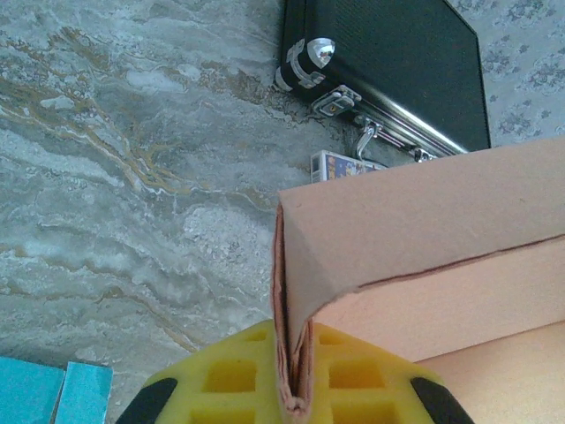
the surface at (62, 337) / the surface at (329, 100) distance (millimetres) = 256
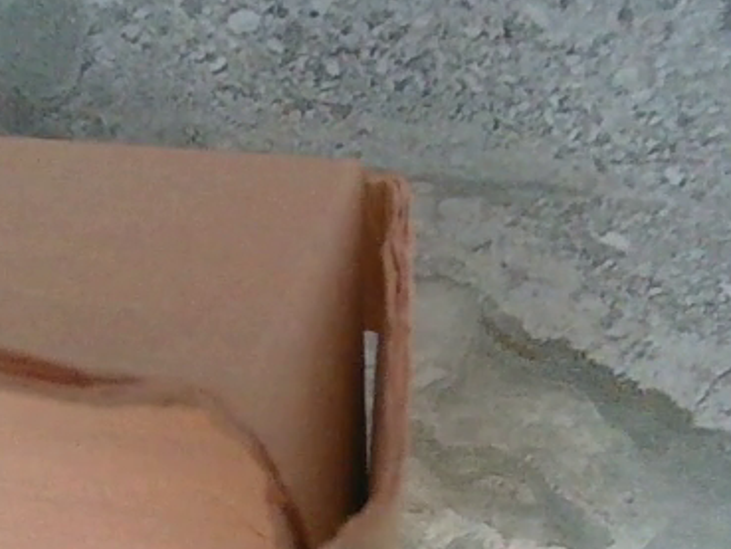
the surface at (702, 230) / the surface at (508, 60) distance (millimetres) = 30
